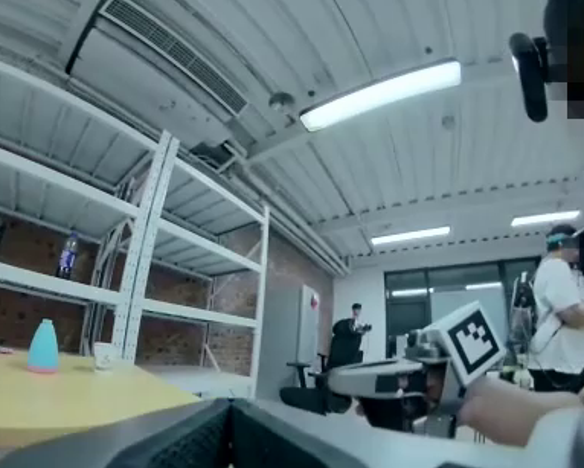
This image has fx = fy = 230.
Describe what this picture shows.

It shows an indoor workspace with tall metal shelves against a brick wall, a table with a few items on it, people in the background and bright ceiling lights.

Determine whether the cup at (102, 352) or the container at (44, 346) is closer to the camera.

The nearer one is the container.

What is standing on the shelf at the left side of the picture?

It is a dark bottle.

Does the spot at pixel (249, 119) or the spot at pixel (311, 281) sit farther from the camera?

That would be the spot at pixel (311, 281).

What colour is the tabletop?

The tabletop is yellow.

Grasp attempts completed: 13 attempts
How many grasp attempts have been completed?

13 grasp attempts have been completed.

